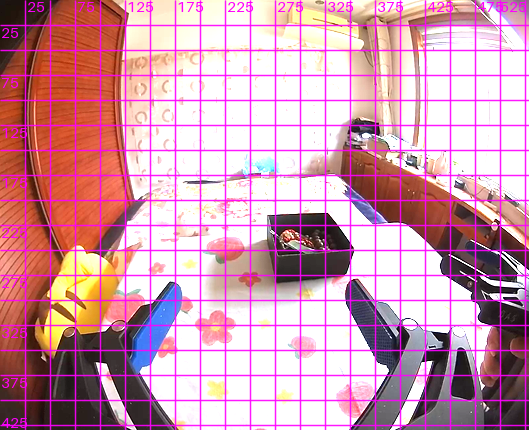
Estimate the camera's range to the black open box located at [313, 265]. 0.302 m.
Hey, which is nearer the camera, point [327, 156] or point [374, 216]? Point [374, 216].
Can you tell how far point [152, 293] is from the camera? 0.285 m.
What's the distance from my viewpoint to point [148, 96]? 1.534 m.
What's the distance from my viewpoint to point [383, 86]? 1.489 m.
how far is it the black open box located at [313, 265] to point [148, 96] 2.232 m.
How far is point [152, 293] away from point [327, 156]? 2.225 m.
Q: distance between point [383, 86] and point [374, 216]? 1.575 m.
